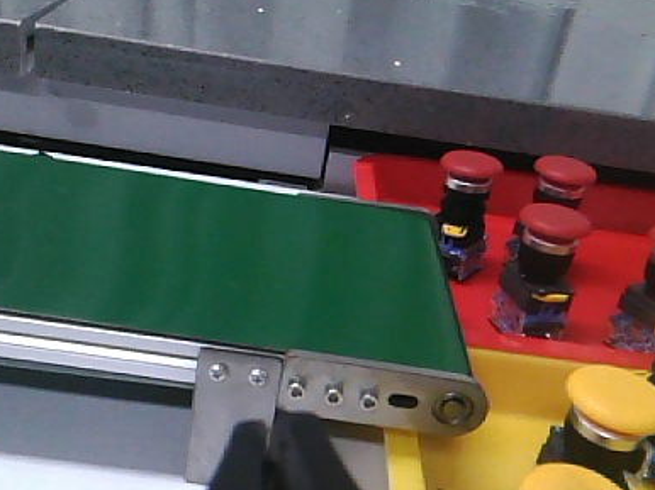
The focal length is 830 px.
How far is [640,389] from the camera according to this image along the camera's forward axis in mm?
329

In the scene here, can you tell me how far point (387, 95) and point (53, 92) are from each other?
247 mm

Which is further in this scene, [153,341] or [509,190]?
[509,190]

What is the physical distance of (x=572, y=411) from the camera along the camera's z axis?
32.8 centimetres

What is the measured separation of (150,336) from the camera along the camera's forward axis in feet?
1.044

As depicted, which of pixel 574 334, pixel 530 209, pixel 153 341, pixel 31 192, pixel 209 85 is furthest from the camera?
pixel 209 85

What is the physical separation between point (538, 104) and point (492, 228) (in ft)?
0.304

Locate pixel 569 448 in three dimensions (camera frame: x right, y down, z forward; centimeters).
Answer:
(9.3, 7.9, 33.1)

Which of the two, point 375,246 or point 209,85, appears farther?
point 209,85

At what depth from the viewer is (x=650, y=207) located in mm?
641

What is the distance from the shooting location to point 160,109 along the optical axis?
619 mm

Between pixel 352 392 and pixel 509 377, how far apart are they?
0.415ft

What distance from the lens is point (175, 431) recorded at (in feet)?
1.221

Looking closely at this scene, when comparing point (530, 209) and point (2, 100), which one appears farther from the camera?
point (2, 100)

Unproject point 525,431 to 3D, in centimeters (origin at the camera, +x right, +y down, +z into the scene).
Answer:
(9.6, 9.1, 41.6)

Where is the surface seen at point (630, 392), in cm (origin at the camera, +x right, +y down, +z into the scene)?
(11.4, 5.6, 32.6)

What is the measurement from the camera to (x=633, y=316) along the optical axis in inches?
18.89

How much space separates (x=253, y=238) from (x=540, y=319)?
17.5 centimetres

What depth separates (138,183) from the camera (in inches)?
17.09

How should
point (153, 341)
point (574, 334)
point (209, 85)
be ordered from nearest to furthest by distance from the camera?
point (153, 341)
point (574, 334)
point (209, 85)

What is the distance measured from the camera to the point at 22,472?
1.096ft

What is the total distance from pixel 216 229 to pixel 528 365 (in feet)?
0.552

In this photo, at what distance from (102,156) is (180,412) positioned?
314mm
